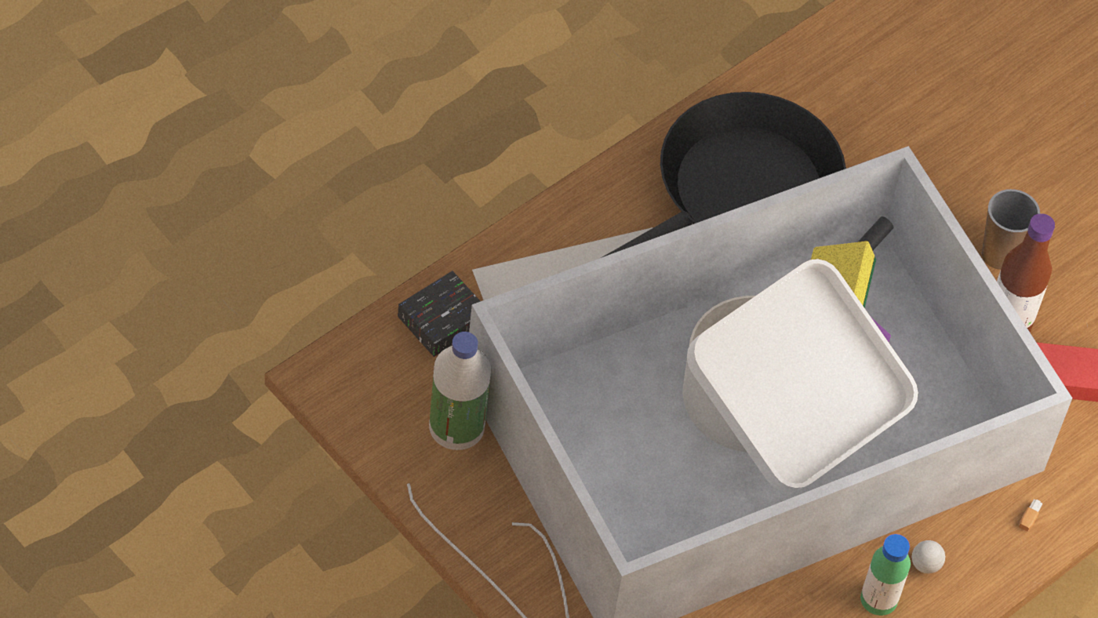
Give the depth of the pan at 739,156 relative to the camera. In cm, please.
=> 434
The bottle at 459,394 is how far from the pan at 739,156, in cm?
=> 60
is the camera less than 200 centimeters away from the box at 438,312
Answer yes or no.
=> No.
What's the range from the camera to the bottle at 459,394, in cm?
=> 397
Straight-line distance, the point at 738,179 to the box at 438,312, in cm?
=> 45
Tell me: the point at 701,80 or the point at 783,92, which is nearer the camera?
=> point at 783,92
